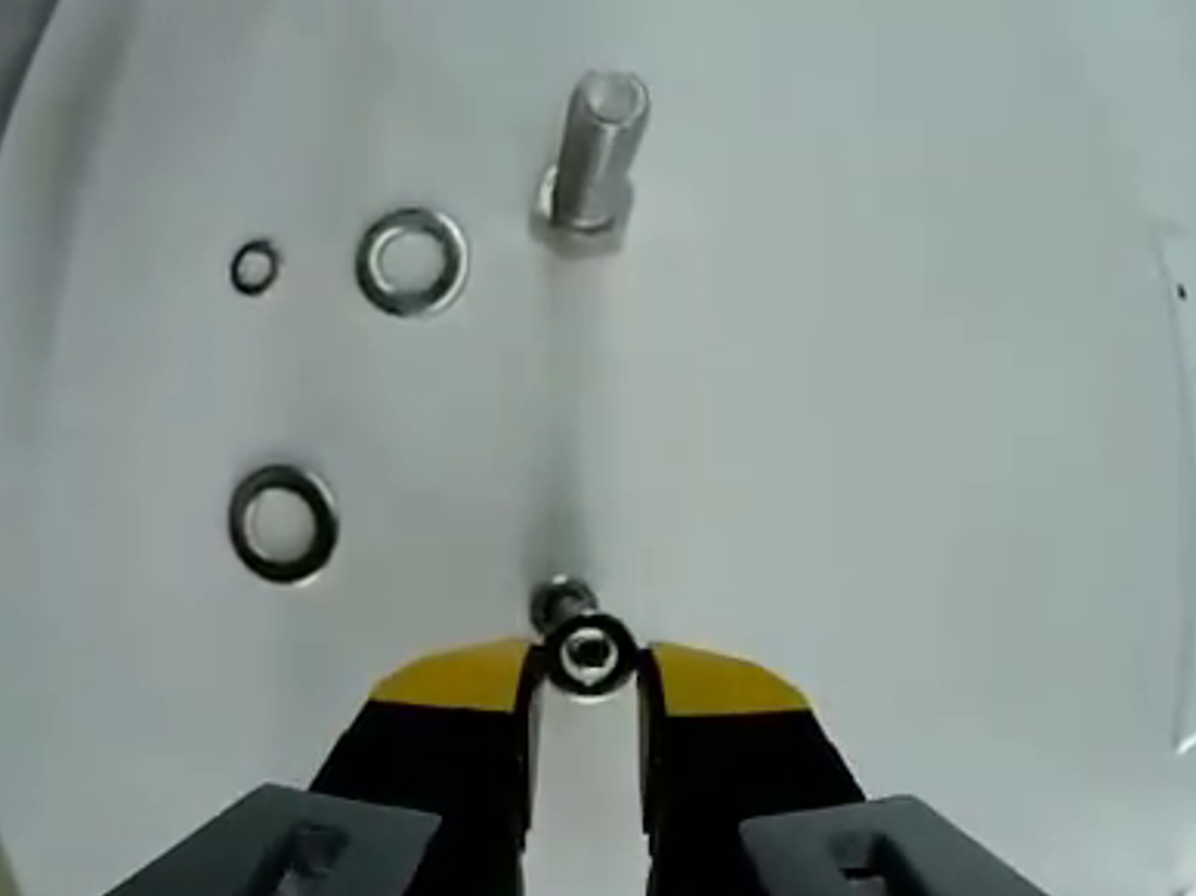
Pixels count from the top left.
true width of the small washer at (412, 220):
0.035 metres.
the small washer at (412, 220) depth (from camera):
0.201 metres.
